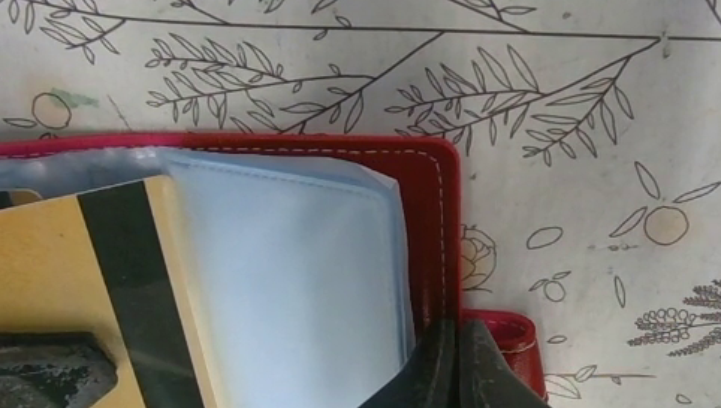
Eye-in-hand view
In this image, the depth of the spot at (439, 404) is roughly nine centimetres.
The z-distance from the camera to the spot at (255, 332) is fifteen centimetres.
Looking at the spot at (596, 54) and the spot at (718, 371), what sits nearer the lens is the spot at (596, 54).
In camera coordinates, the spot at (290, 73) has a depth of thirteen centimetres.
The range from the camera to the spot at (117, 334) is fifteen centimetres.
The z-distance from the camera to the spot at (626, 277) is fourteen centimetres.
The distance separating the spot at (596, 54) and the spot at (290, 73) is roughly six centimetres.
